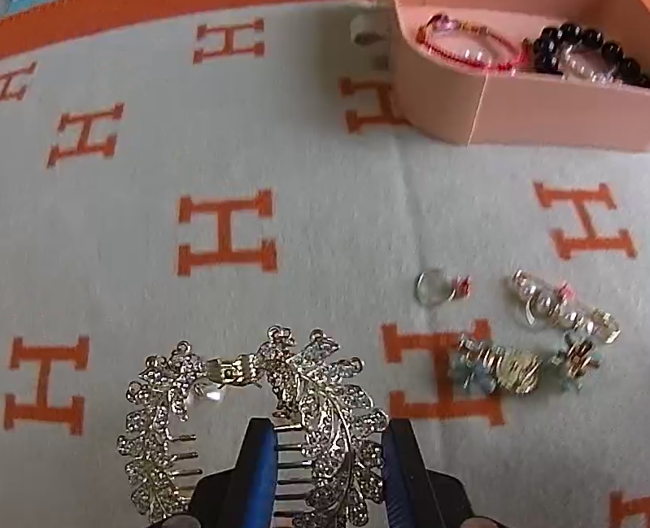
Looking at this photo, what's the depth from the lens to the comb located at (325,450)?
0.120 m

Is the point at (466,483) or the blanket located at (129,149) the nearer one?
the point at (466,483)

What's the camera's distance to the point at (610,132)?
0.233 m

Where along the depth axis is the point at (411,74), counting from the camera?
0.227 m

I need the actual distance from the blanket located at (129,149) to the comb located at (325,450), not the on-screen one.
0.206 m

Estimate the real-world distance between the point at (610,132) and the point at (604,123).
0.010 m

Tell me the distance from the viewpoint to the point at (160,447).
0.125 m

